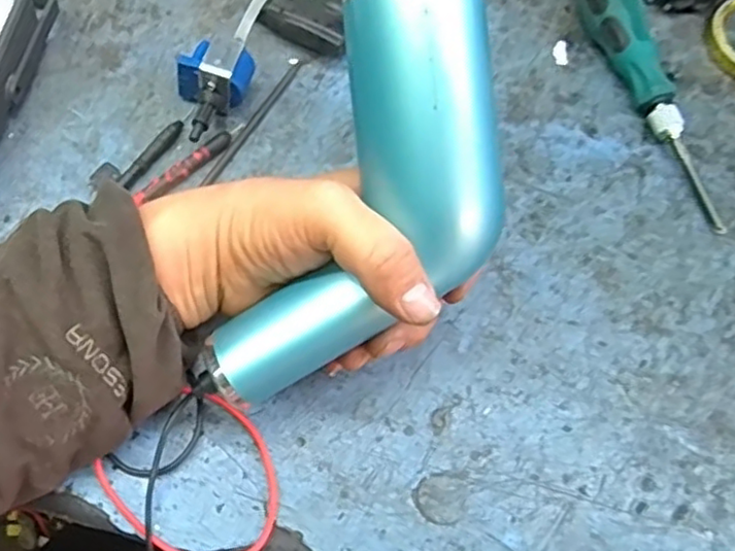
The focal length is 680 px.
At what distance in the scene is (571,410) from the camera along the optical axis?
1.284ft

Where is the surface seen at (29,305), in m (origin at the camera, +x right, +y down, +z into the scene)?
(-0.144, 0.013, 0.265)

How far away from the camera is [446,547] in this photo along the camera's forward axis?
350 mm

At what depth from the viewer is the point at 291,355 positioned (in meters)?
0.30

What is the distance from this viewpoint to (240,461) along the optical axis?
0.34m

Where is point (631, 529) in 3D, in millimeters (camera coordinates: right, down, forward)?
(124, 127, 373)

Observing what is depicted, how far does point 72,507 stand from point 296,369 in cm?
13.8

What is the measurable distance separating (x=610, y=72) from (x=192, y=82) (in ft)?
0.89

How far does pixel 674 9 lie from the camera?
511mm

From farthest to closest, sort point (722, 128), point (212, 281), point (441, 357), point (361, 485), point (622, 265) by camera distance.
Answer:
point (722, 128) > point (622, 265) > point (441, 357) > point (361, 485) > point (212, 281)

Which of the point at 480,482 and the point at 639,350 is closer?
the point at 480,482

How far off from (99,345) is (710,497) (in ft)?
1.03

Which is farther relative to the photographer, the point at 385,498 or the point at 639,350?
the point at 639,350

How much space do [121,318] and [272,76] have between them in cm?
22.2

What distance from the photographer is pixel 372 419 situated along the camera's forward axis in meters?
0.37

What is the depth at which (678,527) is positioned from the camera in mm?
379

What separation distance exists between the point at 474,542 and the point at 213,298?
177 millimetres

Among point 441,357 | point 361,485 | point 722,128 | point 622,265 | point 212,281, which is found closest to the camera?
point 212,281

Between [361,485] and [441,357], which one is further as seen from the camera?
[441,357]

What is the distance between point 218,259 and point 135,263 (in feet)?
0.14

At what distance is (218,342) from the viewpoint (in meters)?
0.31

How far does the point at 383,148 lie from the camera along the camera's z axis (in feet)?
0.95

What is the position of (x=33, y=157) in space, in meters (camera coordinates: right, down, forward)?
(-0.207, -0.074, 0.385)
